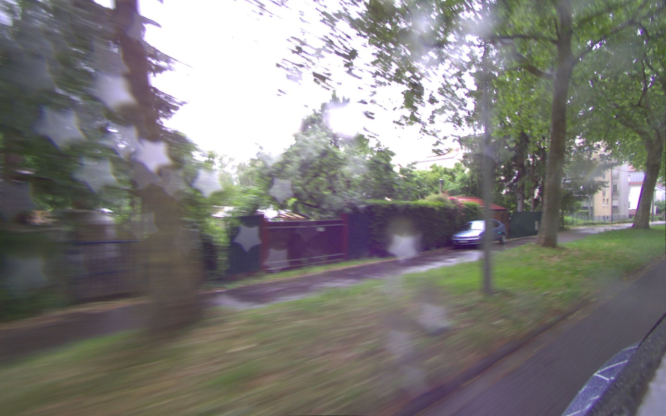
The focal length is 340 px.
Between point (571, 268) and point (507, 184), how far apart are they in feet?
88.0

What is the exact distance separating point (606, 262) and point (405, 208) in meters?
8.59

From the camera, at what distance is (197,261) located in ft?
32.4

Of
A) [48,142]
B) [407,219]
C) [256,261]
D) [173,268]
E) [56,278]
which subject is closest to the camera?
[48,142]

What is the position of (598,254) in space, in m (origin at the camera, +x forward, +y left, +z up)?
(9.55, -7.49, -1.34)

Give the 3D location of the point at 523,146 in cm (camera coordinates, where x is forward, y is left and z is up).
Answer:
(2778, -1574, 445)

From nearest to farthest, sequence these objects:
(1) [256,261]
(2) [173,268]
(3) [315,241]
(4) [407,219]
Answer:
(2) [173,268]
(1) [256,261]
(3) [315,241]
(4) [407,219]

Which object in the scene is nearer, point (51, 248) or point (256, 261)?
point (51, 248)

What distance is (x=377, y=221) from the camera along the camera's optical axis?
49.9ft

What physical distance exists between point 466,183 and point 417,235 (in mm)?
18520

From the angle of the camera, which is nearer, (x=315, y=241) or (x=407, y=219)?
(x=315, y=241)

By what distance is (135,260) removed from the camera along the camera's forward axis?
9.03 m

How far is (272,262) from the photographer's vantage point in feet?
39.5

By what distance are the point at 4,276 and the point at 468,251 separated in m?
15.6

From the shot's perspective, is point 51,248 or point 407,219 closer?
point 51,248

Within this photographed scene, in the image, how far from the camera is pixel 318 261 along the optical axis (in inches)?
522

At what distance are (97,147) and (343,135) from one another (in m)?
31.5

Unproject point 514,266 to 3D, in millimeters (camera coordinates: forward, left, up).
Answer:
(7477, -4045, -1304)

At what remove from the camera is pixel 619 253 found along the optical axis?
933 cm

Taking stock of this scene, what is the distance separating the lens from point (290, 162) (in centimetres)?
1686

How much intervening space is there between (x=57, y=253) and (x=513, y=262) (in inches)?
413

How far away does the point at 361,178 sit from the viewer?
1870 cm

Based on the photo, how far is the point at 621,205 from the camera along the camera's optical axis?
57.4m
